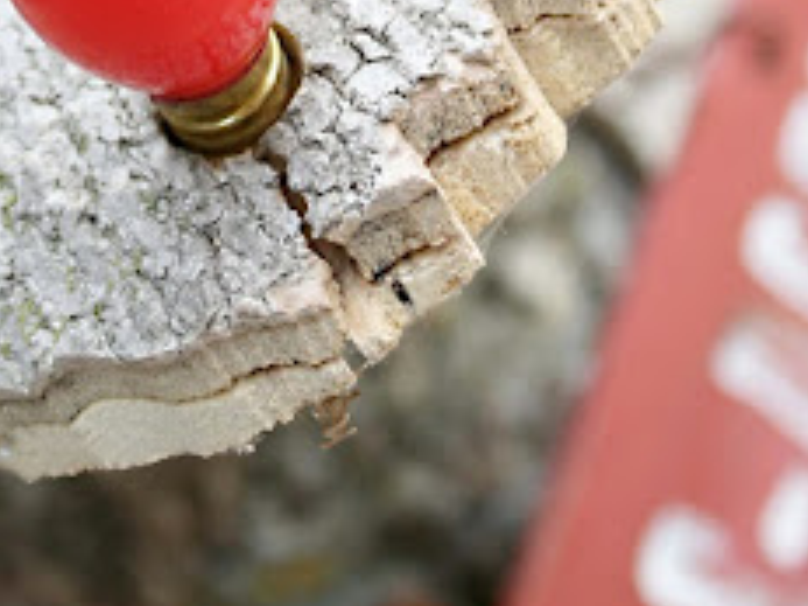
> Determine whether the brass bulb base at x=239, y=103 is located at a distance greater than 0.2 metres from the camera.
Yes
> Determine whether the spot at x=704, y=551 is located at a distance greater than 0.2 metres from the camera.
Yes
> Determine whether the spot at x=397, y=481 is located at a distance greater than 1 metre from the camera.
No
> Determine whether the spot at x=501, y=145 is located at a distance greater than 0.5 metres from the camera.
No
